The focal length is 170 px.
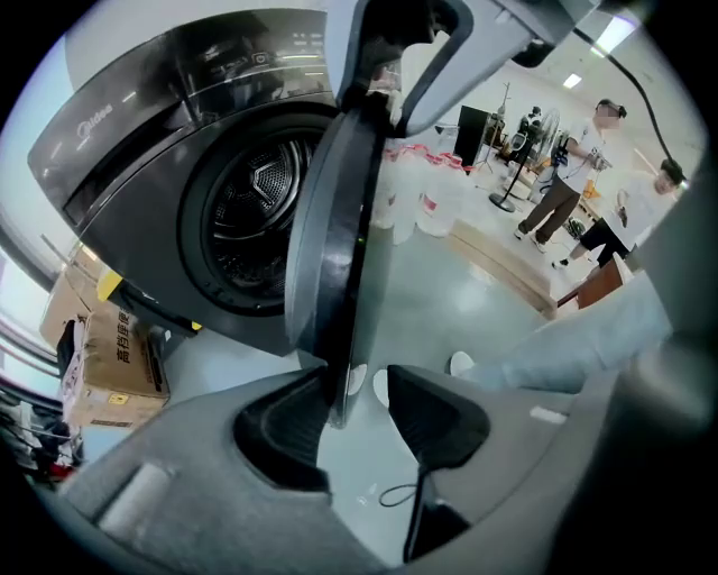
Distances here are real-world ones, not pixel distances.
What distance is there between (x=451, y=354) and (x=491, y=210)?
203.0 centimetres

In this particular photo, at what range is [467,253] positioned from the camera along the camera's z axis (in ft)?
3.541

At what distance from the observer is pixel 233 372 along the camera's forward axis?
582 millimetres

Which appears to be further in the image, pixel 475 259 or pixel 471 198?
pixel 471 198

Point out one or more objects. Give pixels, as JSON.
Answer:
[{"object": "cardboard box", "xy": [119, 361]}, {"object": "door", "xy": [331, 226]}, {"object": "washing machine", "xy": [136, 190]}, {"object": "perforated drum", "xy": [254, 213]}]

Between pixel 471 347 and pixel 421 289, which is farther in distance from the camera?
pixel 421 289

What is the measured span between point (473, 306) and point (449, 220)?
0.567m

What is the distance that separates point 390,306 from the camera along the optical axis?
736 mm

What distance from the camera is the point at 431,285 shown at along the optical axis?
0.801 m

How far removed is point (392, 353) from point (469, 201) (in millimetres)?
2103

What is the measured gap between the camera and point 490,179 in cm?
215.3

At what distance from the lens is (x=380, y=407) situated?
20.48 inches

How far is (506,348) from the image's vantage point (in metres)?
0.622

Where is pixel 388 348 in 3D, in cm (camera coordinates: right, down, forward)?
(11.8, 23.9, 62.9)

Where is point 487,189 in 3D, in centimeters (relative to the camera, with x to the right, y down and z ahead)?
(192.2, -146.6, 193.5)

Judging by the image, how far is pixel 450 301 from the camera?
2.463 feet

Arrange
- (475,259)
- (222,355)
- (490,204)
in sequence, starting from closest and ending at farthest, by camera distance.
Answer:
(222,355), (475,259), (490,204)

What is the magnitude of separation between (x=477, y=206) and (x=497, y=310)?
5.324 ft
